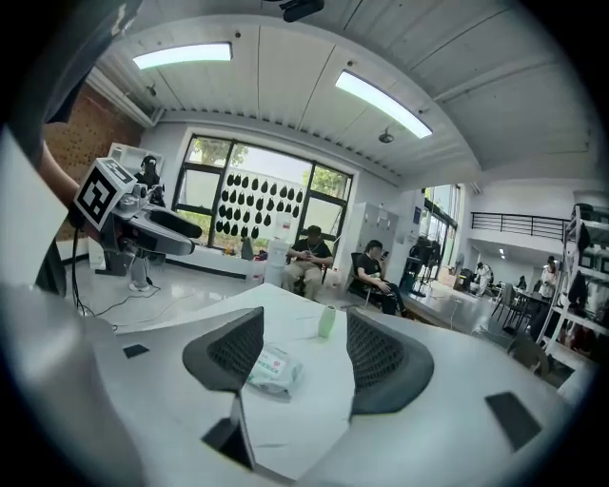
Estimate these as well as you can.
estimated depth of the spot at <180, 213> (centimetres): 227.4
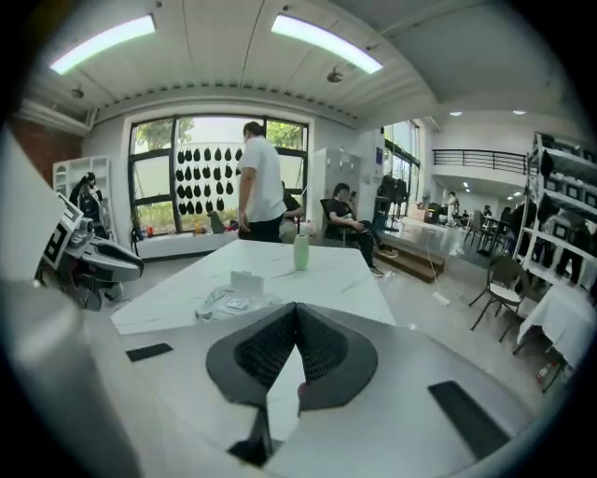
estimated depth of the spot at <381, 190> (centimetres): 356.5
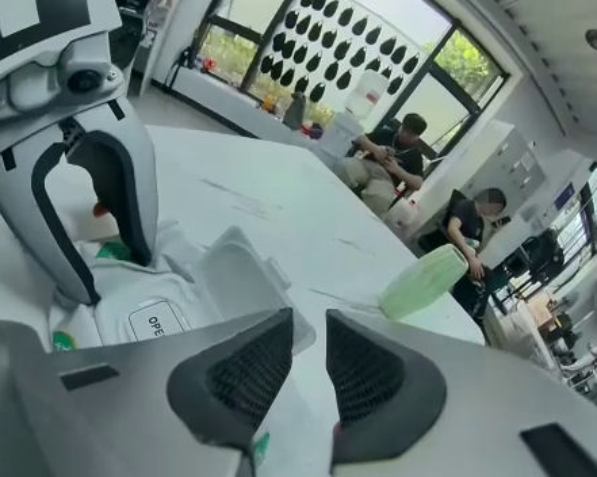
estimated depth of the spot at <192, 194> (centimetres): 24.3
